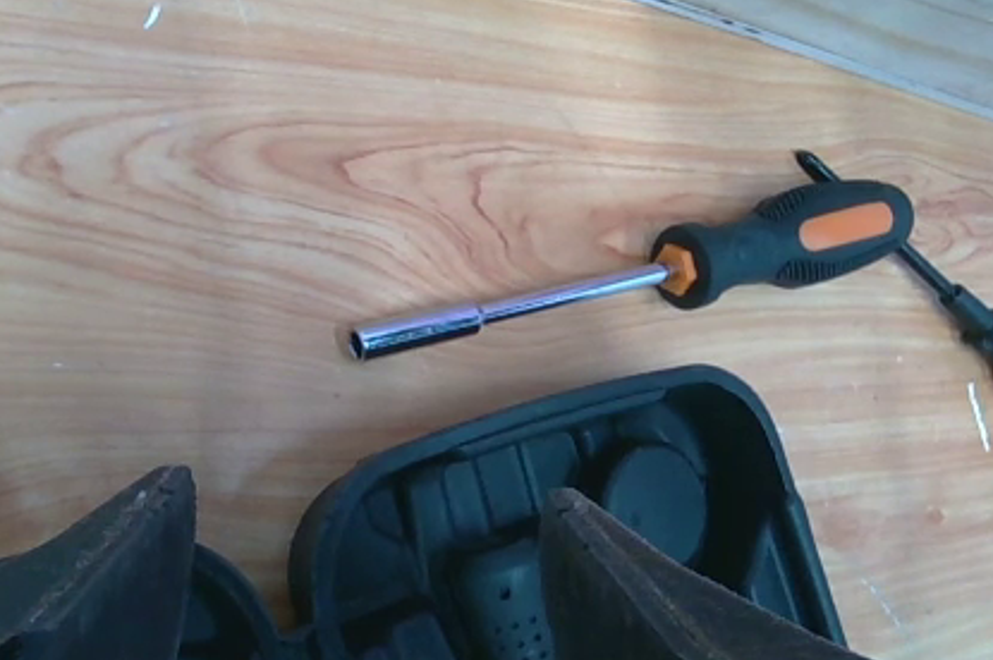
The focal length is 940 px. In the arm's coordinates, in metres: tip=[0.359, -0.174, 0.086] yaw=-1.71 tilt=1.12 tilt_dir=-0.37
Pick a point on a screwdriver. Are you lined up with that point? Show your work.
Screwdriver: pixel (802, 237)
Going straight down, the gripper lands at: (228, 517)
Gap right in the picture ≈ 0.161 m
Gap up in the picture ≈ 0.086 m
Picture right, in the arm's axes = (cos(yaw), sin(yaw)) = (cos(-1.71), sin(-1.71)) = (-0.139, -0.990)
Picture up, in the arm's axes = (-sin(yaw), cos(yaw)) = (0.990, -0.139)
Move = gap right × picture right + gap up × picture up = 0.161 × (-0.139, -0.990) + 0.086 × (0.990, -0.139) = (0.063, -0.171) m
New position = tip + move = (0.359, -0.174) + (0.063, -0.171) = (0.422, -0.345) m
Length of the move = √(0.063² + (-0.171)²) = 0.182 m
Lined up (within 0.02 m)? 0.182 ≥ 0.02, so no
